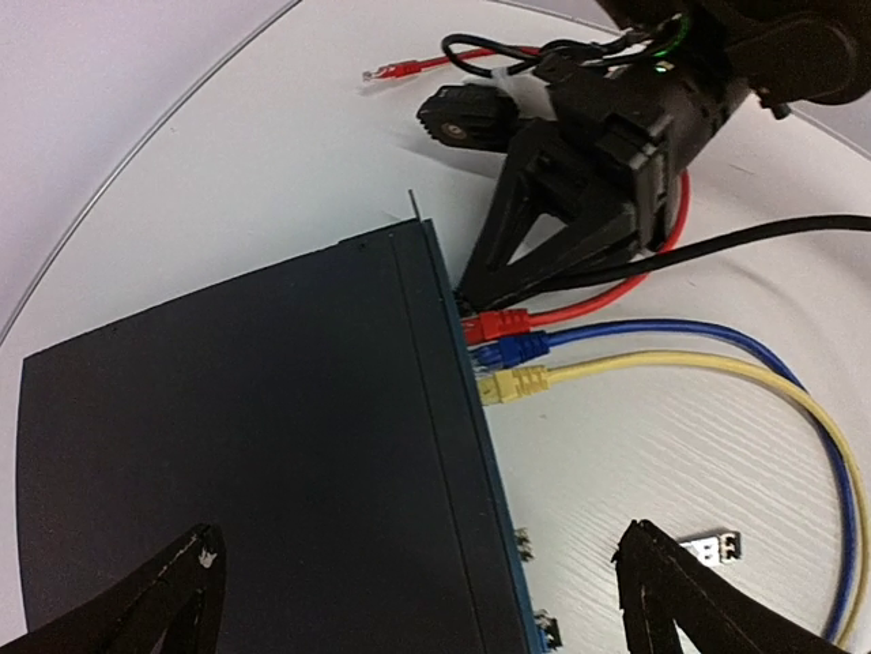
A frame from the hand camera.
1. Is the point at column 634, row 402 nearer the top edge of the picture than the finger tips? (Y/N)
Y
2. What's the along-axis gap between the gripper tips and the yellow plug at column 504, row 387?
~11 centimeters
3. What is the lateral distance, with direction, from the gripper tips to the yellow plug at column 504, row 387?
right by 4 centimeters
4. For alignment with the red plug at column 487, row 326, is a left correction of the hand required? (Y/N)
N
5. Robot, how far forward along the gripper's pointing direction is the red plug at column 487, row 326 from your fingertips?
~12 centimeters
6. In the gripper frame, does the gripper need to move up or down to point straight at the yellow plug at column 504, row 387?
down
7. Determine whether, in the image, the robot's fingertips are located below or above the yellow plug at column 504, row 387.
below
